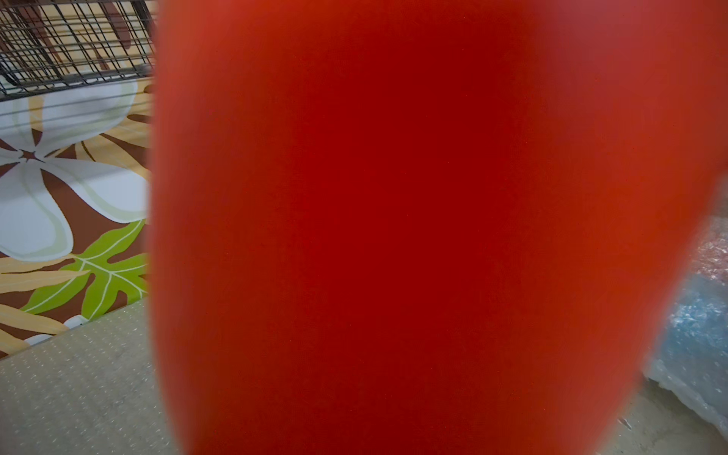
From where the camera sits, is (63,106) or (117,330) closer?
(63,106)

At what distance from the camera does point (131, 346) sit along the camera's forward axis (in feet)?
1.08

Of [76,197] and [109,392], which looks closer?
[109,392]

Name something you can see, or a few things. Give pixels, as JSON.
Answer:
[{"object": "bowl", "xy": [393, 236]}]

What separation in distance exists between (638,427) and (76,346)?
617mm

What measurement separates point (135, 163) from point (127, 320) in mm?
212

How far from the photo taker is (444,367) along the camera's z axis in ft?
0.29

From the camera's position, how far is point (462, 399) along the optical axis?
0.235 feet

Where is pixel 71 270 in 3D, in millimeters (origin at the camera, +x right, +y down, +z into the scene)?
(-429, 63, 375)

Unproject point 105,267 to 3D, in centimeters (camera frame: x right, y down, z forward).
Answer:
(-39.9, 6.2, 39.5)

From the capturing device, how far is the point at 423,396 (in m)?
0.09

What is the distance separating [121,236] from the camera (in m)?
0.39

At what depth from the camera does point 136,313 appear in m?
0.37

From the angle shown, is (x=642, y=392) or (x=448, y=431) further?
(x=642, y=392)

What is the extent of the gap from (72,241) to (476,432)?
537mm

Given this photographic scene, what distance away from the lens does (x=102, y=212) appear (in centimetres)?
36.9

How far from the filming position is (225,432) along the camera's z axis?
0.580 feet

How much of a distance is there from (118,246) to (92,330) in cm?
11.4
